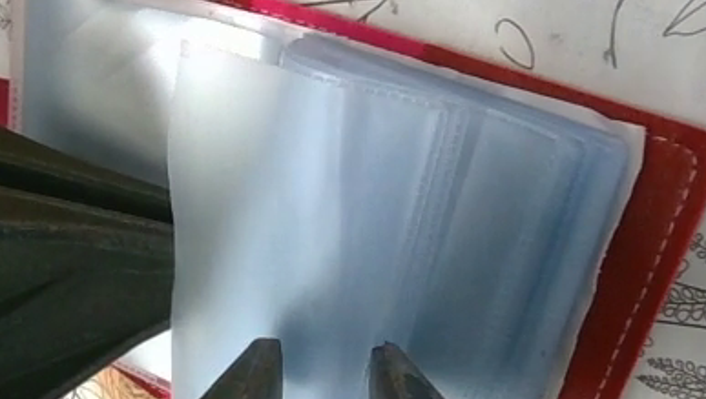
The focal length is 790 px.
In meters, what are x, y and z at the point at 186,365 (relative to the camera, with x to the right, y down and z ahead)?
(-0.036, 0.036, 0.166)

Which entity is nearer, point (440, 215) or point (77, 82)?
point (440, 215)

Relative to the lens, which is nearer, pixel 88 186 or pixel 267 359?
pixel 267 359

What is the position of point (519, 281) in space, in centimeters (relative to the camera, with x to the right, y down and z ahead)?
(2.9, 1.5, 14.1)

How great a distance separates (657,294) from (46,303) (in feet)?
0.372

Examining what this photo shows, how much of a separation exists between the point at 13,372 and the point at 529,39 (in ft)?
0.399

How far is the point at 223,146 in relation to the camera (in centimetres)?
15.5

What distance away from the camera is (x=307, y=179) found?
5.88 inches

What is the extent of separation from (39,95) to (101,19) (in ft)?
0.077

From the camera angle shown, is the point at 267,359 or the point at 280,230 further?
the point at 280,230

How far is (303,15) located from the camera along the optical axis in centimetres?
17.3

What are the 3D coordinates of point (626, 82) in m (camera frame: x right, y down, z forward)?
(0.047, -0.020, 0.139)

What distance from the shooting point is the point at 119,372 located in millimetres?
213

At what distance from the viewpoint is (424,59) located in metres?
0.157

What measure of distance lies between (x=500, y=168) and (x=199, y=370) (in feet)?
0.250

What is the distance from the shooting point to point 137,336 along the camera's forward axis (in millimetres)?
165

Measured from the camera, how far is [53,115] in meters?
0.176

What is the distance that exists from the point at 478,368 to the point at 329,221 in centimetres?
3.9

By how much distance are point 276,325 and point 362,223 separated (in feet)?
0.093

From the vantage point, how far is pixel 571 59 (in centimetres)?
14.3

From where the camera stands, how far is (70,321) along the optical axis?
0.514ft
